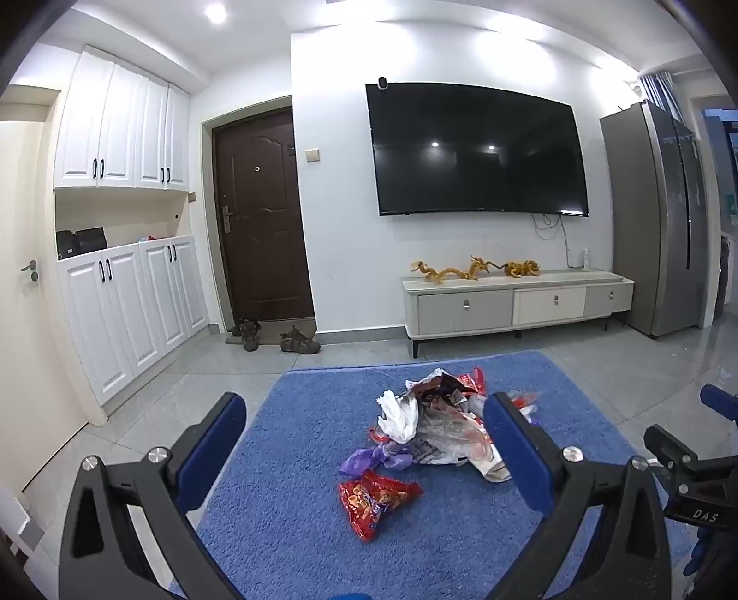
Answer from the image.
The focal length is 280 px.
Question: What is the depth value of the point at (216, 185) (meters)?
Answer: ~2.241 meters

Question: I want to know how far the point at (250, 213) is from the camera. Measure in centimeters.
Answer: ~232.8 centimeters

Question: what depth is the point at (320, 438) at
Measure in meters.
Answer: ~0.401 meters

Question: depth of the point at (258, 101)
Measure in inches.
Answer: ~69.7 inches

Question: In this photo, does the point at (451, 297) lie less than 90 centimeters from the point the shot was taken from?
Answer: No

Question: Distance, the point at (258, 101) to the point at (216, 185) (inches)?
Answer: ~35.5 inches

